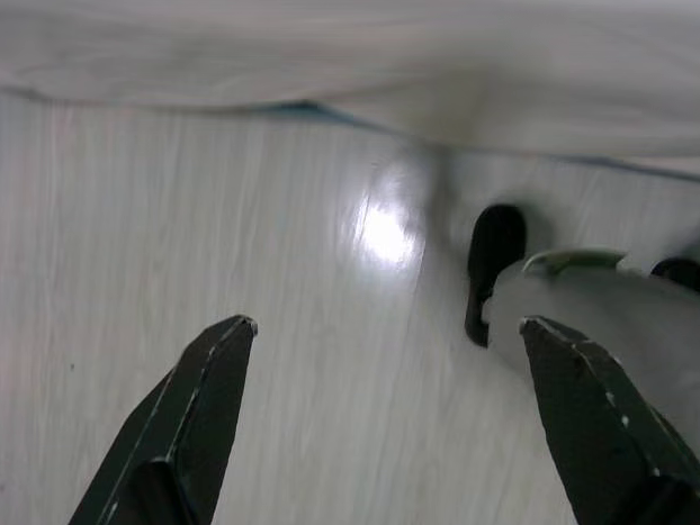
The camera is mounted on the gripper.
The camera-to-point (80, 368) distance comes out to 72.6 centimeters.
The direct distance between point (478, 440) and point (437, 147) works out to 40.8 centimeters.
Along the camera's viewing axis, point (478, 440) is 63.9 centimeters out.
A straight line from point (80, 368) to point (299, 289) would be 38.7 centimeters long.
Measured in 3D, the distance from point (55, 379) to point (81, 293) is 15.4 centimeters.
